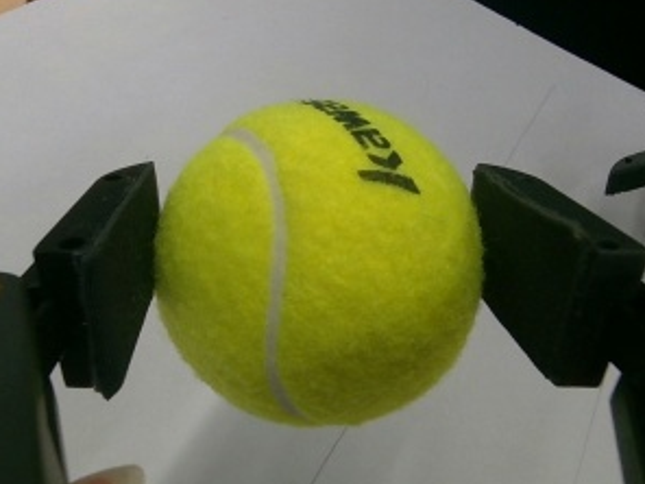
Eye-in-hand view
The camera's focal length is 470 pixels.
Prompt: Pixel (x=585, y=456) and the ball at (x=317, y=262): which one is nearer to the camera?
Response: The ball at (x=317, y=262) is closer.

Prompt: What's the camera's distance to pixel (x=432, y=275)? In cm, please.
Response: Looks like 7.1 centimeters.

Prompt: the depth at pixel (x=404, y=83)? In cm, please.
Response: The depth is 33.4 centimeters.

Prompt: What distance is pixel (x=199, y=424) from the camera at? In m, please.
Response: Maybe 0.181 meters.

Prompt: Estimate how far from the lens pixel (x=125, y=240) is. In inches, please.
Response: 3.1 inches.

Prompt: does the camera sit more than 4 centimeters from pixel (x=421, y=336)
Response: yep

